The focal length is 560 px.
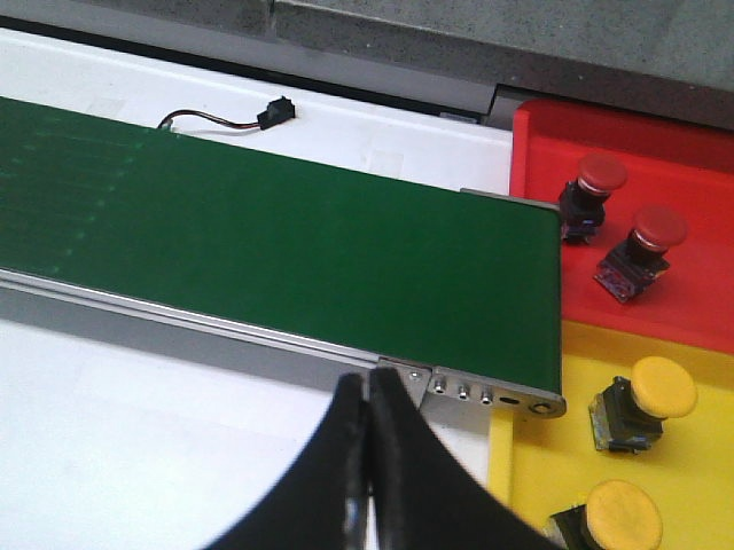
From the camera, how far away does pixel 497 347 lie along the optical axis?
0.350m

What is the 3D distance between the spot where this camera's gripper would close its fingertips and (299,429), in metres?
0.281

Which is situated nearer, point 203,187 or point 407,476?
point 407,476

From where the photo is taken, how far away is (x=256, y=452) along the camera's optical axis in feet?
1.215

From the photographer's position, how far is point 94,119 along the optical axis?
17.36 inches

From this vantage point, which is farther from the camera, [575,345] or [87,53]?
[87,53]

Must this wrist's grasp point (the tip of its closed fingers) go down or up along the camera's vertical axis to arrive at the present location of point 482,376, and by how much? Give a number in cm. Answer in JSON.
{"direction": "down", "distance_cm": 3.6}

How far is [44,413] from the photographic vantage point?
0.376m

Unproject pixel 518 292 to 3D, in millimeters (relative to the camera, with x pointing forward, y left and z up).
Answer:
(376, -103, -21)

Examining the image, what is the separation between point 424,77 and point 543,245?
9.63 inches

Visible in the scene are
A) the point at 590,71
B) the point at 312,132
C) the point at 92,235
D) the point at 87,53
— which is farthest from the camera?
the point at 87,53

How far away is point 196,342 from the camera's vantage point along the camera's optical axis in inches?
16.31

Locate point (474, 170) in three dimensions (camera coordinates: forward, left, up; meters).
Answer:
(0.541, -0.106, 0.088)

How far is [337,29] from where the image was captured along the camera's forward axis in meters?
0.524

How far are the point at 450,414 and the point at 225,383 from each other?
0.522 ft

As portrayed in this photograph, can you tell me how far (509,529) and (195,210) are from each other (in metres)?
0.366

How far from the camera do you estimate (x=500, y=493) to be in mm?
341

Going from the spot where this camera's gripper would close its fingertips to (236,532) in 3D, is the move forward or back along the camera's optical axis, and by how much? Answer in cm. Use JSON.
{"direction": "back", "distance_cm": 5.3}

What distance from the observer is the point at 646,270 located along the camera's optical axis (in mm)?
429

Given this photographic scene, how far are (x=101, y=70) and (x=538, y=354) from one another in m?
0.513

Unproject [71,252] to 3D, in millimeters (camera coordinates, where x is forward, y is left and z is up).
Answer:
(367, 188, 6)

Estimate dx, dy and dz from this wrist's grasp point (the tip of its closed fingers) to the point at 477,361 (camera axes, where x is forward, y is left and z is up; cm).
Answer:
(22.6, -6.6, -2.9)

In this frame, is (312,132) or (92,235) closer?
(92,235)

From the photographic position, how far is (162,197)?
0.400 metres

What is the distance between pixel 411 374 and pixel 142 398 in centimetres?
18.6

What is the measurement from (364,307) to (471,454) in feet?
0.412

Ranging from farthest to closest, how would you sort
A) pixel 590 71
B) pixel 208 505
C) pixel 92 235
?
pixel 590 71 → pixel 92 235 → pixel 208 505
